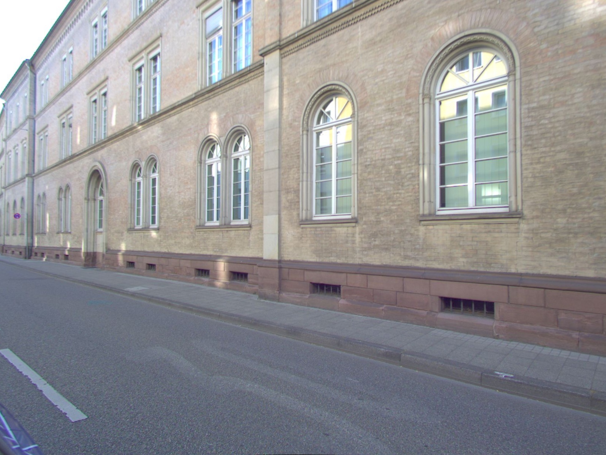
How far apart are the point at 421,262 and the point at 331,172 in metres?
3.22

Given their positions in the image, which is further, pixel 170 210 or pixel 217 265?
pixel 170 210

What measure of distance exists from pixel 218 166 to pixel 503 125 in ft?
26.7

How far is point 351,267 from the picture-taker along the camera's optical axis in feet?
24.3

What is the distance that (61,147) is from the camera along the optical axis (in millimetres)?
23168

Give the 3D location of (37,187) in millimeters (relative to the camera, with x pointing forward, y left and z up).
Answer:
(26563, 18813, 2780)

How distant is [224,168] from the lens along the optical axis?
435 inches

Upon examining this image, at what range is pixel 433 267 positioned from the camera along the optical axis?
20.7 feet

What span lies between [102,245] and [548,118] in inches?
762

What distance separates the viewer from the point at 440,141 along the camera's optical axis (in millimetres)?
6542

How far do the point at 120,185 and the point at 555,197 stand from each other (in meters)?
16.0

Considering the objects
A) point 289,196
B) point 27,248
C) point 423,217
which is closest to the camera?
point 423,217

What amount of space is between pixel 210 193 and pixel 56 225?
645 inches

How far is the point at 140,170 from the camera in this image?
15656 mm

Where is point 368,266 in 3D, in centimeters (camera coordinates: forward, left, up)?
(717, -124, -72)

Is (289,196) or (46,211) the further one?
(46,211)

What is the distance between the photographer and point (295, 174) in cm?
856

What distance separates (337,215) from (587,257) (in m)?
4.30

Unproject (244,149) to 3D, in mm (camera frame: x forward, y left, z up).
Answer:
(10789, 1691, 2152)

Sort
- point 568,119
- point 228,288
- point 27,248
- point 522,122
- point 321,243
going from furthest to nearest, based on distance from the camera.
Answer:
1. point 27,248
2. point 228,288
3. point 321,243
4. point 522,122
5. point 568,119

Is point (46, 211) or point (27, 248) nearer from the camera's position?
point (46, 211)

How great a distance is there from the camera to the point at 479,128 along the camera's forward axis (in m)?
6.40

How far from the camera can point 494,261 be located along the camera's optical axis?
564cm
